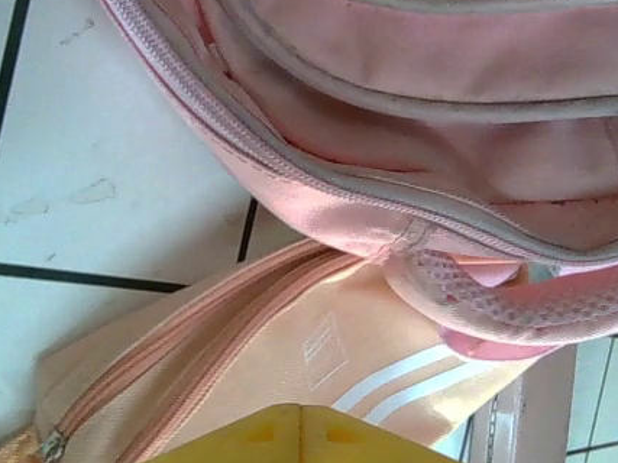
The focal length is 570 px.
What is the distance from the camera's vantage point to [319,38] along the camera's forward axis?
153mm

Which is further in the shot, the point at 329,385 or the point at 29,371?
the point at 329,385

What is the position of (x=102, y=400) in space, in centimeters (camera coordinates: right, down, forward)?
(-6.6, 5.3, 17.9)

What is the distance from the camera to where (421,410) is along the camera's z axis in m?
0.25

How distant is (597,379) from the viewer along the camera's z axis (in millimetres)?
489

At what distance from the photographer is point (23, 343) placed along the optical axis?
0.587ft

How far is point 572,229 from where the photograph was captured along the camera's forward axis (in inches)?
6.16

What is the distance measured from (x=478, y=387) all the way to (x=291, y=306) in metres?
0.10

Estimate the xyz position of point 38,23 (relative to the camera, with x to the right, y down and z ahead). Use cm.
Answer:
(-8.1, -6.2, 16.7)

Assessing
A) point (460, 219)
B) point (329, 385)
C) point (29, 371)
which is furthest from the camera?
point (329, 385)

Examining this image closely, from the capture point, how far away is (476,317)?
0.16 meters

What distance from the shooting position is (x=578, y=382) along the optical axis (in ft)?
1.53

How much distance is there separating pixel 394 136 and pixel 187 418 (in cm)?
10.9

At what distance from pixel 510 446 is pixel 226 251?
23.5 cm

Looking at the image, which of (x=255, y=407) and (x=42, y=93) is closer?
(x=42, y=93)

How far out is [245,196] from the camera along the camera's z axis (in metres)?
0.23

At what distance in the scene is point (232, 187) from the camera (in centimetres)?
22.1

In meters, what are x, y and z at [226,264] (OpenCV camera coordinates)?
(-0.033, 0.013, 0.225)

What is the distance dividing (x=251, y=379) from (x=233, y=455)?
140 millimetres

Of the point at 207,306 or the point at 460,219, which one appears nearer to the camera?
the point at 460,219

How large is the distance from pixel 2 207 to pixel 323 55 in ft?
0.35

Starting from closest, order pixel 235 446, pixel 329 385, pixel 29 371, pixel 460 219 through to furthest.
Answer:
pixel 235 446
pixel 460 219
pixel 29 371
pixel 329 385

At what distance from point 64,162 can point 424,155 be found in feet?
0.36
